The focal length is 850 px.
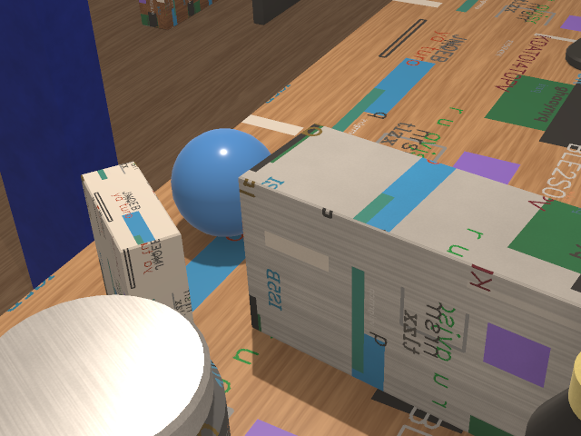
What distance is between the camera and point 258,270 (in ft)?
1.426

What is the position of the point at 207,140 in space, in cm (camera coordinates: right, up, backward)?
(-4.9, 4.6, -50.3)

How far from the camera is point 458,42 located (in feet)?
2.502

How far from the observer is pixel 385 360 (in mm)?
408

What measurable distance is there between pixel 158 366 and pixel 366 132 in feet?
1.262

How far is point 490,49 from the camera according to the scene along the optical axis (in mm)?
747

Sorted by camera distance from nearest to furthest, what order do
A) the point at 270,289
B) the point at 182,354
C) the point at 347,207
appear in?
the point at 182,354 < the point at 347,207 < the point at 270,289

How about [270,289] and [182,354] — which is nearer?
[182,354]

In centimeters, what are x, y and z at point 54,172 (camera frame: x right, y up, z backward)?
(-46.5, 9.0, -167.4)

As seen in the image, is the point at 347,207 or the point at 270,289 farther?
the point at 270,289

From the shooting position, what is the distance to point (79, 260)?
1.711 ft

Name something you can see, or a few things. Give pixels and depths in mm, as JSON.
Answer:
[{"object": "box", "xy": [437, 277], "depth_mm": 360}, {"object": "ball", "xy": [214, 179], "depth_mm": 491}]

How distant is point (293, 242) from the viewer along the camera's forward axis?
1.335 feet

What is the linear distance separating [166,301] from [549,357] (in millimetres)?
176

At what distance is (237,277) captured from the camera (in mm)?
501

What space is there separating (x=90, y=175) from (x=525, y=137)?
0.335 meters

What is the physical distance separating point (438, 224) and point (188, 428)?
15.3 centimetres

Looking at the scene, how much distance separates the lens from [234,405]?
1.375ft
